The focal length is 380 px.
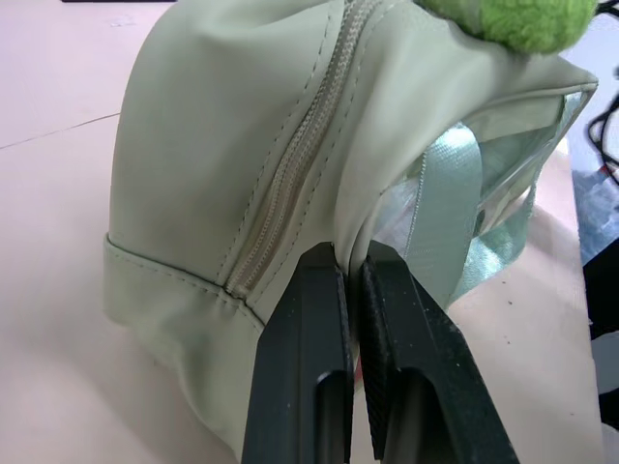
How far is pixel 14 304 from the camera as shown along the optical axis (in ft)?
0.491

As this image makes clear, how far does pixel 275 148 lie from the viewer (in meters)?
0.101

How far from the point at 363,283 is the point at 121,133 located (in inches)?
3.31

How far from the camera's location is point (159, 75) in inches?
4.02

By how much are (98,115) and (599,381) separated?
369 mm

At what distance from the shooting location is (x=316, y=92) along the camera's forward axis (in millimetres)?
93

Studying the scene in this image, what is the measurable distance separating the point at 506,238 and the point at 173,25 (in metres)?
0.187

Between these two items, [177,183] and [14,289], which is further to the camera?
[14,289]

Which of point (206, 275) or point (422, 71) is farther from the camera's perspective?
point (206, 275)

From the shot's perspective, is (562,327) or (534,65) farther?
(562,327)

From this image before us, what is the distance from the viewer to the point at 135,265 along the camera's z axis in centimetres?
12.8

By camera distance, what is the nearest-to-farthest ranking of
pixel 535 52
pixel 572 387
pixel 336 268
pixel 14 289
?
pixel 336 268 < pixel 535 52 < pixel 14 289 < pixel 572 387

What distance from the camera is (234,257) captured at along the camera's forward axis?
117 mm

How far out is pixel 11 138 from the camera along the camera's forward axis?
202mm

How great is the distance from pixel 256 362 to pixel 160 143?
7.3 cm

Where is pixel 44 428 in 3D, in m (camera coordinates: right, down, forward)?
(-0.093, 0.068, 0.130)

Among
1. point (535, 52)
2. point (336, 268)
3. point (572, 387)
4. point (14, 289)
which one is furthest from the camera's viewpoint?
point (572, 387)

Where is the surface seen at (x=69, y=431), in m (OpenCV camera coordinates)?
(-0.086, 0.071, 0.132)

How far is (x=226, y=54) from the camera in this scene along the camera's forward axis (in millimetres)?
94

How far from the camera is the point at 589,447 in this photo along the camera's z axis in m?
0.205

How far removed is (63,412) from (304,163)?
125 millimetres

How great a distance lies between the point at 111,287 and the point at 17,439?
5.7 centimetres

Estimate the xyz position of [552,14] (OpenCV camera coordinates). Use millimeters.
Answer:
(60, -54, 93)
